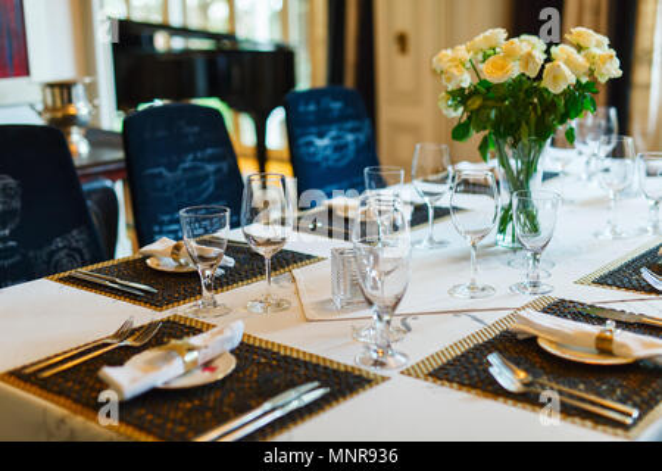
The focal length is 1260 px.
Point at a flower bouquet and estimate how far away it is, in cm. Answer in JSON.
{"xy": [521, 99], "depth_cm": 202.5}
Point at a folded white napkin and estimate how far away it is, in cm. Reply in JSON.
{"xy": [168, 362], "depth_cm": 147.4}
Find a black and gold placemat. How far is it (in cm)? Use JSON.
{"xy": [184, 281], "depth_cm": 189.3}
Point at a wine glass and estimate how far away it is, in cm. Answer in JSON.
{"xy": [381, 271], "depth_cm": 152.6}
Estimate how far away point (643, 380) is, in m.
1.49
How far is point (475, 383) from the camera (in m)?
1.48
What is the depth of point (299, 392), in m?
1.44
